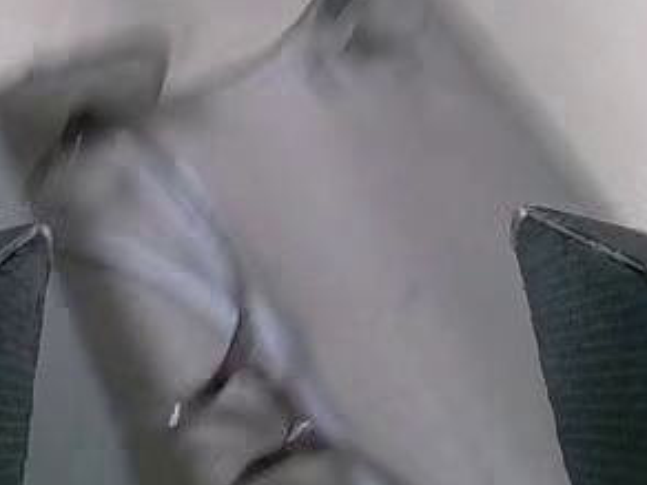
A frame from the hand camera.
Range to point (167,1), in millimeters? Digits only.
196
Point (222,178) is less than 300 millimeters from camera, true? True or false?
true
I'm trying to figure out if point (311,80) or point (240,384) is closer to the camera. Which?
point (240,384)
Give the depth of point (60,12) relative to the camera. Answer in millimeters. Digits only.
186
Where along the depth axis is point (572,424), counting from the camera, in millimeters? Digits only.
95
